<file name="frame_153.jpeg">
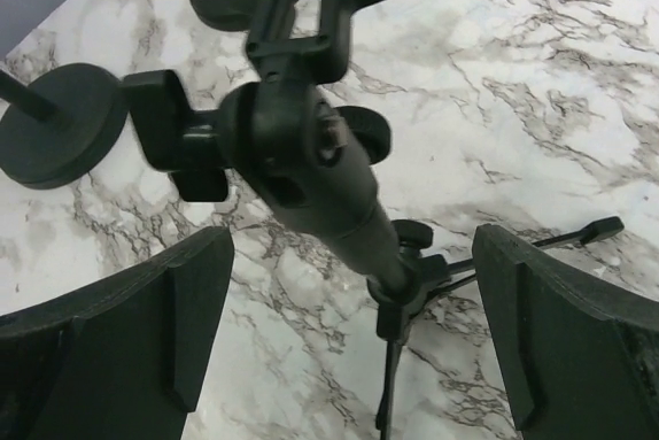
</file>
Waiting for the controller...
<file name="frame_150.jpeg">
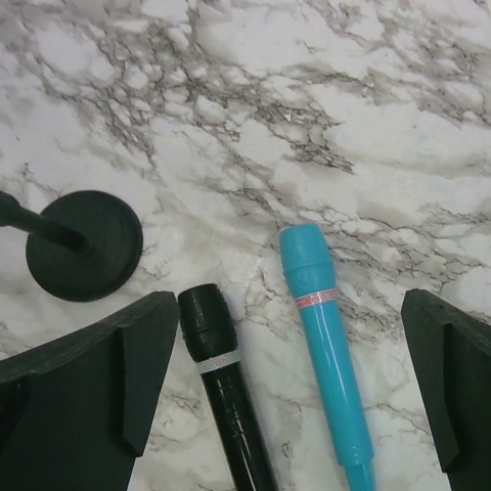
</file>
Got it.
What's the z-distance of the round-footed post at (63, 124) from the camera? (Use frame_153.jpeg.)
34.1 cm, roughly.
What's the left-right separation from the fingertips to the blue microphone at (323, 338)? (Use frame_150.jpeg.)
Maybe 2.2 cm to the right.
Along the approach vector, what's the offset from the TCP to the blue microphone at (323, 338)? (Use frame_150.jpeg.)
Around 7.5 cm forward.
